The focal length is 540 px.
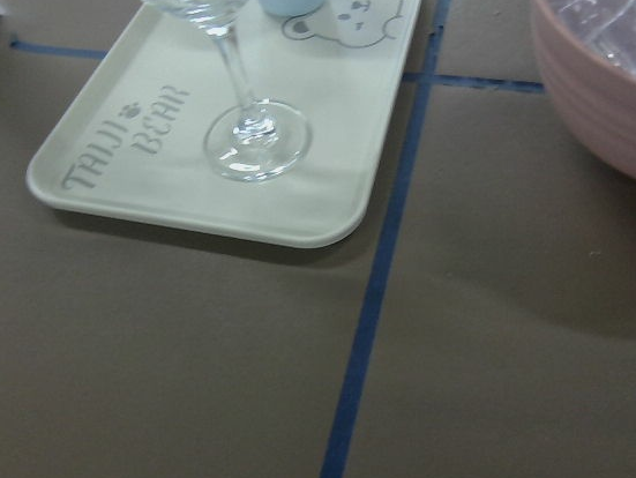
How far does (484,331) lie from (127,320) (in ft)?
0.629

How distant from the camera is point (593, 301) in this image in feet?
0.878

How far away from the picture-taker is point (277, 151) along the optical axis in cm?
34.8

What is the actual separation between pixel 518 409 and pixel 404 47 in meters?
0.257

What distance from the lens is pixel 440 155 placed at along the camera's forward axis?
1.091 ft

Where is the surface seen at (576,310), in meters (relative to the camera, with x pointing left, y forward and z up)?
(-0.130, 0.266, -0.036)

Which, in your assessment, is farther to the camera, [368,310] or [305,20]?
[305,20]

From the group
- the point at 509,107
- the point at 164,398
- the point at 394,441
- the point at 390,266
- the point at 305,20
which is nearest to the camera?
the point at 394,441

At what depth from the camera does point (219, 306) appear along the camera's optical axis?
29.4cm

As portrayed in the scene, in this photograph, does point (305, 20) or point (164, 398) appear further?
point (305, 20)

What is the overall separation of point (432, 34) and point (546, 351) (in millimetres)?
252

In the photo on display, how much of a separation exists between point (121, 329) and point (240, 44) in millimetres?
240

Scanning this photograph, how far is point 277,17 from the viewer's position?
0.431 meters

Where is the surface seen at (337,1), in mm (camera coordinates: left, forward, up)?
(-15, 426, 186)

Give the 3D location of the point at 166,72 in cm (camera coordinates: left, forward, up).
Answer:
(11.4, 41.3, 12.6)

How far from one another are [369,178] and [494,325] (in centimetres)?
11.1

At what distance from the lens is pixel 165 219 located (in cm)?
33.0

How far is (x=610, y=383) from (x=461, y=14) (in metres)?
0.286

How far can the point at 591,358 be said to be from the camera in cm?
25.3

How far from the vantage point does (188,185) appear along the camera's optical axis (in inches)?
13.56

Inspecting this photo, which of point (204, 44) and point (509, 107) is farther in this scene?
point (204, 44)

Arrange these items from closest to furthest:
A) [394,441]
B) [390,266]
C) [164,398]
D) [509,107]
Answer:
[394,441] → [164,398] → [390,266] → [509,107]

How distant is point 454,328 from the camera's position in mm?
269
